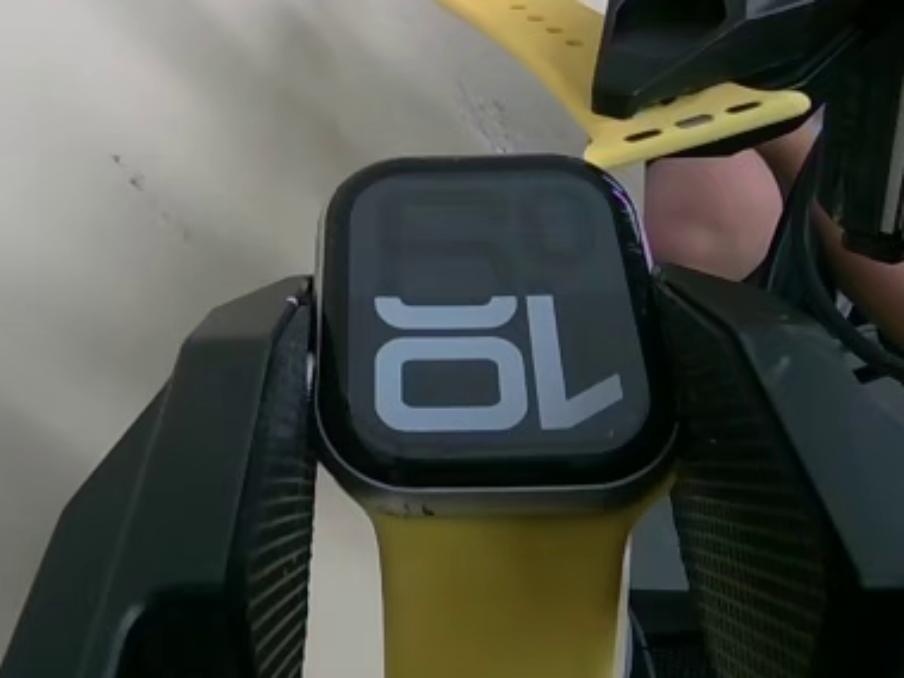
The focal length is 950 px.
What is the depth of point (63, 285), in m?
0.134
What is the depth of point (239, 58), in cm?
18.0
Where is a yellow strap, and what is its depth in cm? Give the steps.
Location: (499, 605)
Edge pixels: (387, 651), (616, 643)
Apparent size = sqrt((616 - 387)**2 + (651 - 643)**2) = 229 px
Physical size ~ 2.2 cm
Depth = focal length * physical size / apparent size = 950 * 2.2 / 229 = 9.1 cm
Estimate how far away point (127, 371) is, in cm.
13.6
